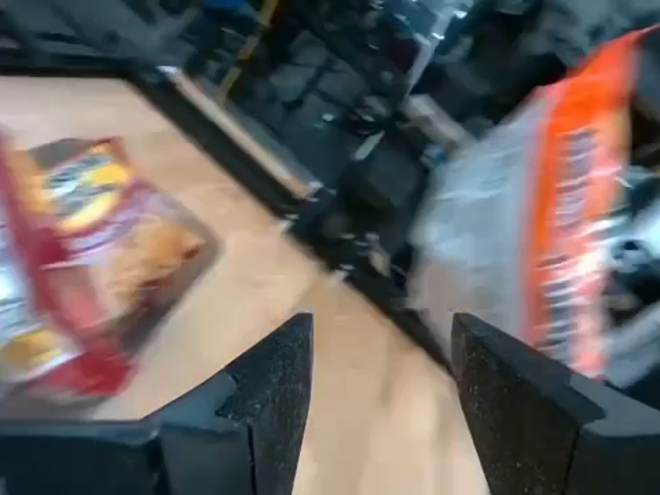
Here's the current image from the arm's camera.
For the spot at (484, 337) and the spot at (88, 358), whose distance to the camera is larger? Answer in JSON.
=> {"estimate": "spot at (88, 358)"}
Which one is more distant from the lens: the spot at (264, 63) or the spot at (244, 235)? Answer in JSON.
=> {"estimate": "spot at (264, 63)"}
How far off is the spot at (326, 391) from whoever took this picture in millimetres? Answer in JSON.
=> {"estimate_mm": 455}
